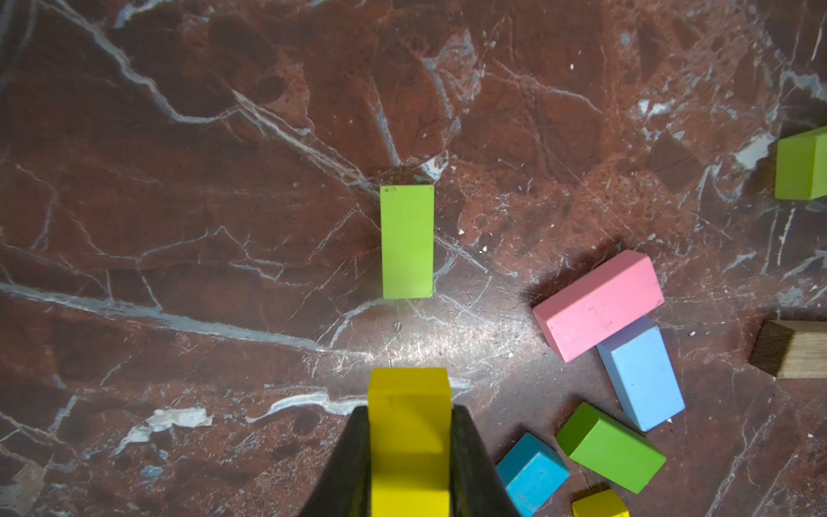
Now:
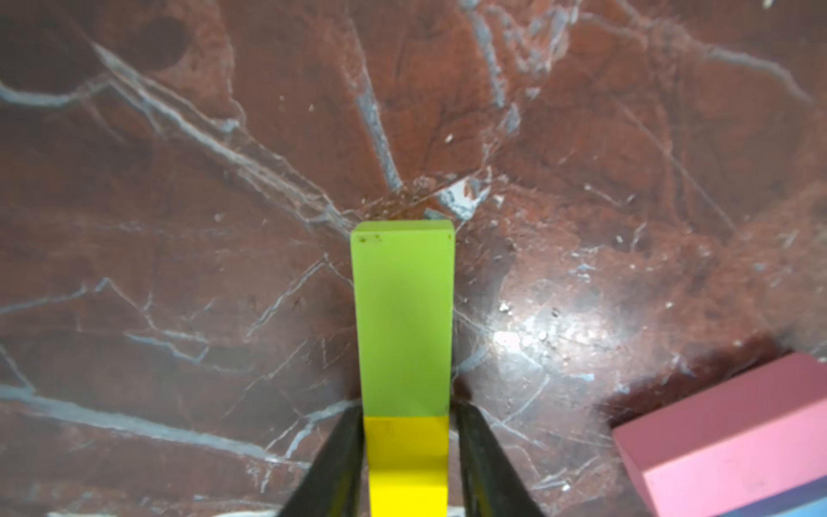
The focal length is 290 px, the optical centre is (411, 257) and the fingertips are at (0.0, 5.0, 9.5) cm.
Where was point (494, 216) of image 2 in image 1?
[451, 178]
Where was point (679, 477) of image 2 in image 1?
[566, 322]
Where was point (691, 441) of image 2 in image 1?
[570, 300]
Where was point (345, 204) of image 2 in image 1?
[369, 174]
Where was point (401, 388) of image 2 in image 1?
[406, 282]
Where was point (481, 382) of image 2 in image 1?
[452, 282]
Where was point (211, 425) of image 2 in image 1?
[280, 326]
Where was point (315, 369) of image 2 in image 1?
[350, 280]
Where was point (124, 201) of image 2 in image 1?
[239, 177]
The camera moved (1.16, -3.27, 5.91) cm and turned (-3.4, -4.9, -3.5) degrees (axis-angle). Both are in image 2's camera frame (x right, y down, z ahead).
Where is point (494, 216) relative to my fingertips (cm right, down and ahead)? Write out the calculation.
In image 1: (451, 178)
Lens distortion: small, but non-square pixels can throw off triangulation
Depth ≈ 7.8 cm
Right of the camera = (x − centre x) × depth ÷ focal length = (494 − 411) × 7.8 ÷ 290 = 2.2 cm
Down from the camera = (y − centre y) × depth ÷ focal length = (216 − 257) × 7.8 ÷ 290 = -1.1 cm
Offset = (right, down, depth) − fingertips = (2.2, -1.1, 7.8) − (0.0, 5.0, 9.5) = (2.2, -6.1, -1.7) cm
Between the fingers? no
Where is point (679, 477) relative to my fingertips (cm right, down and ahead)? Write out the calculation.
In image 1: (566, 322)
Lens distortion: small
Corrected for the turn = (566, 322) rotated by (3.4, 4.9, 3.5) degrees = (593, 317)
Shift in y = 317 − 477 = -160 px
Pixels from centre = 317 − 257 = 60 px
Depth = (focal length × move down − pixels from centre × move ahead) ÷ shift = (290 × (-3.27) − 60 × 5.91) ÷ (-160) = (-948.3 − 354.6) ÷ (-160) = -1302.9 ÷ (-160) = 8.1 cm
Right of the camera ≈ 7.5 cm
Down from the camera ≈ 5.8 cm
Offset = (right, down, depth) − fingertips = (7.5, 5.8, 8.1) − (0.0, 5.0, 9.5) = (7.5, 0.8, -1.4) cm
Between the fingers? no
